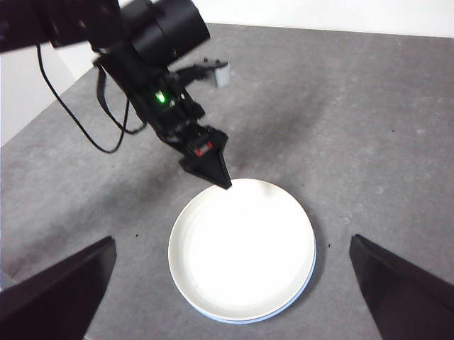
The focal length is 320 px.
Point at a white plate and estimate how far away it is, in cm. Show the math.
Position in the image: (242, 244)
Opposite edges: (171, 271), (312, 231)
Span in the image = sqrt((312 - 171)^2 + (271 - 231)^2) = 147 px
Actual span: about 20.0 cm
Depth = focal length * actual span / span in the image = 320 * 20.0 / 147 = 43.5 cm
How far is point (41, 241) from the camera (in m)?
0.553
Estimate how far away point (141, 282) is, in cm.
46.7
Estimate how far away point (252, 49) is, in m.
0.771
